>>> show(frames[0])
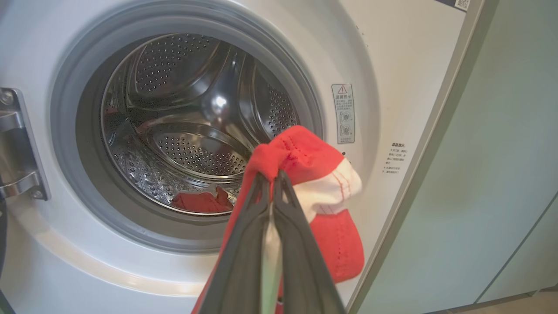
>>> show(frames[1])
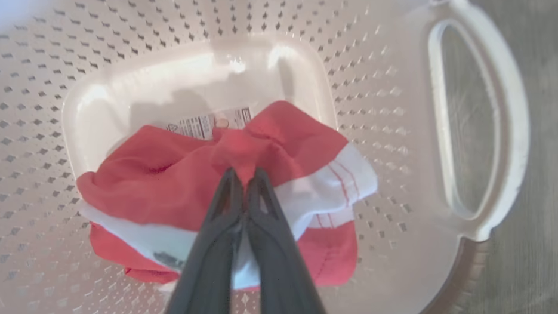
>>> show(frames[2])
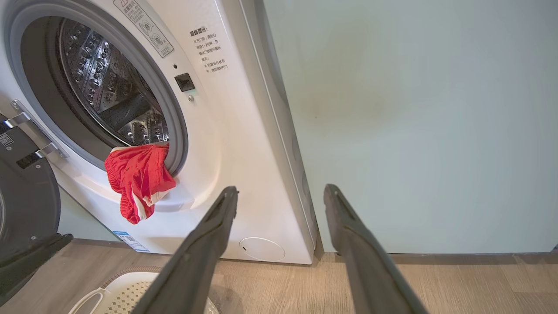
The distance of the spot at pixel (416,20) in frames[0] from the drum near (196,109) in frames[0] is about 512 millimetres.
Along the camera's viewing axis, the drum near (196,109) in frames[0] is 577 millimetres out.
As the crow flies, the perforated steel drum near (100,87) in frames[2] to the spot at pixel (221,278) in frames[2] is 597 millimetres.
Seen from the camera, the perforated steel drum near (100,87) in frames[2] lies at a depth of 528 millimetres.
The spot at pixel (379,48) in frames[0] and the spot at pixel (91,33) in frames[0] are 300 millimetres apart.
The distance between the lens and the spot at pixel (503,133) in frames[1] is 120 millimetres.
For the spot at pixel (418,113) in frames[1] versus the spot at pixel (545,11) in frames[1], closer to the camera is the spot at pixel (418,113) in frames[1].
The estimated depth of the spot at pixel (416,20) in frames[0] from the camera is 225 millimetres.
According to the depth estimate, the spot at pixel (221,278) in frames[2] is 566 millimetres from the camera.
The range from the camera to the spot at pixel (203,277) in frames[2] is 64 millimetres.
